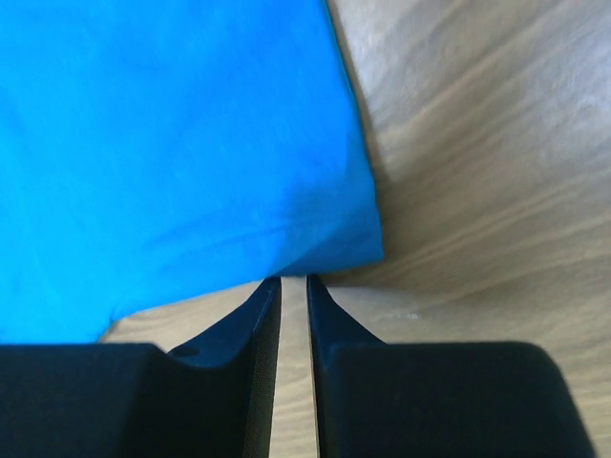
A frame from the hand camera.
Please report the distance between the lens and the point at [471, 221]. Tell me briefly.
Roughly 4 in from the viewpoint.

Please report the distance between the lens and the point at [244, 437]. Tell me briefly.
Roughly 3 in from the viewpoint.

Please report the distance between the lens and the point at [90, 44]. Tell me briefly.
Roughly 5 in from the viewpoint.

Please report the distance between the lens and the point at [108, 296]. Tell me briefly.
Roughly 9 in from the viewpoint.

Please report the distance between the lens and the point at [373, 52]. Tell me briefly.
Roughly 4 in from the viewpoint.

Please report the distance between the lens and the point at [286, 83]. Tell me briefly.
Roughly 4 in from the viewpoint.

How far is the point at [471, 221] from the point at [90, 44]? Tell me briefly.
About 6 in apart.

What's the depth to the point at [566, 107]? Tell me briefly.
That's 3 in.

